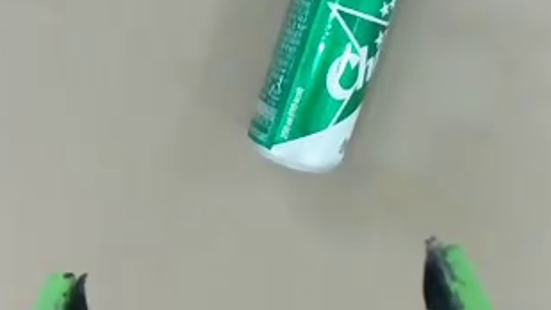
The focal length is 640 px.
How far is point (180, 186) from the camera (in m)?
0.374
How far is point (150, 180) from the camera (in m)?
0.377
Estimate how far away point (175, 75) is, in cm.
36.6
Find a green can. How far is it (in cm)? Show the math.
Pixel: (334, 36)
Edge pixels: (284, 23), (381, 54)
Span in pixels = √((381 - 284)² + (54 - 23)²) = 102 px
Actual span ≈ 5.0 cm
Distance = focal length · actual span / span in pixels = 640 · 5.0 / 102 = 31.4 cm
